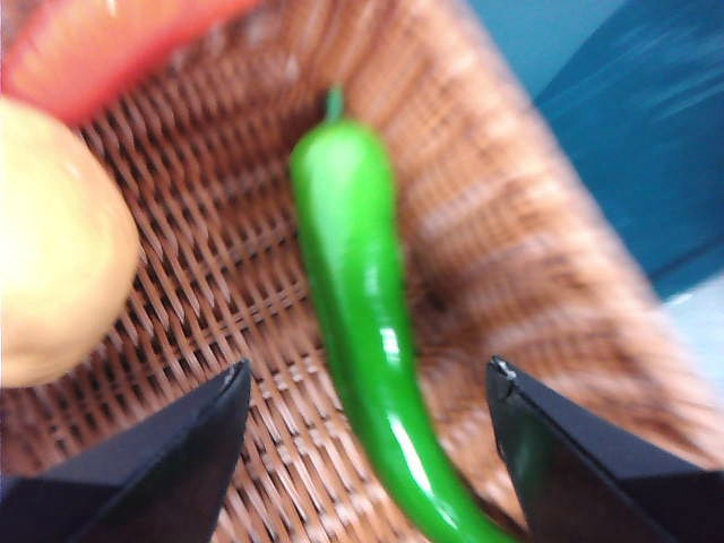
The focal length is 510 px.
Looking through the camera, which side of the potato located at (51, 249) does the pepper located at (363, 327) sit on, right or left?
Right.

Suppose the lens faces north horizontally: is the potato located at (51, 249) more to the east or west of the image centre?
West.

